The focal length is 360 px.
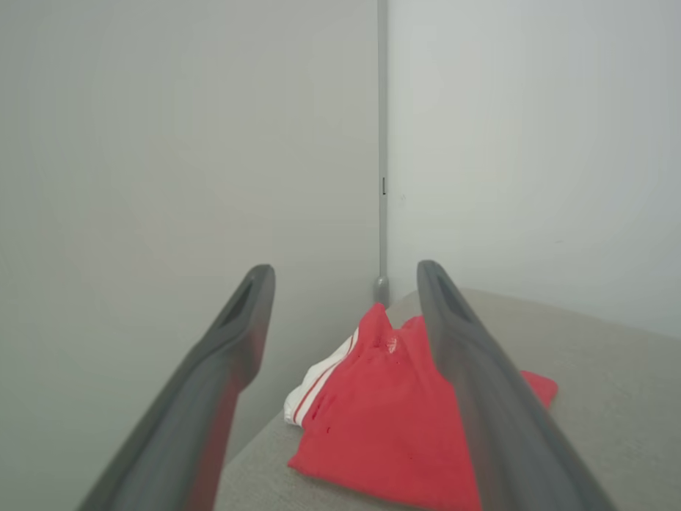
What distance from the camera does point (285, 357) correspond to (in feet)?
2.094

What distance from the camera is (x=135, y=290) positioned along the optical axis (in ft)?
1.332

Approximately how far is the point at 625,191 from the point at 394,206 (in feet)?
1.356

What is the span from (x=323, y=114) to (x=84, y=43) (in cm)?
33.8

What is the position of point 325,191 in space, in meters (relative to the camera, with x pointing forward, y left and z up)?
(0.628, 0.026, 0.111)

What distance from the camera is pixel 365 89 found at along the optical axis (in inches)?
25.98

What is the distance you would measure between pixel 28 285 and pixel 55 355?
76 mm

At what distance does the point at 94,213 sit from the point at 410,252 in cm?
58.7

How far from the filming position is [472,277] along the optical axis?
2.368 ft

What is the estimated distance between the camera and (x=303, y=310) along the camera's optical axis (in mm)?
644

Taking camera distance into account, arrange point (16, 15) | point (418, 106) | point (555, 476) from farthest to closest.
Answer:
1. point (418, 106)
2. point (16, 15)
3. point (555, 476)

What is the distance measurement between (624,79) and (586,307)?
1.211ft

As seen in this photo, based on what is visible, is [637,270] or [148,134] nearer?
[148,134]

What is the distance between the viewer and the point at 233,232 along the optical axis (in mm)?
496

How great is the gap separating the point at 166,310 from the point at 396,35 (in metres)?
0.598

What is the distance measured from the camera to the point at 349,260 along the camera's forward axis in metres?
0.723

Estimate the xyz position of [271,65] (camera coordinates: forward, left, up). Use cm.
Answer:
(48.2, 9.3, 25.5)

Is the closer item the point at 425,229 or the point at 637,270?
the point at 637,270

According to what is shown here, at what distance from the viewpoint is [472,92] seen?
60.0 cm

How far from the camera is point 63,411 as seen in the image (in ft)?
1.224

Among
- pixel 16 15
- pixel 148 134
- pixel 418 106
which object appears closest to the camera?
pixel 16 15

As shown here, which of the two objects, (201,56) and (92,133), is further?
(201,56)

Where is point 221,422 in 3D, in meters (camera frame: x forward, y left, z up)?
(0.070, 0.023, -0.032)
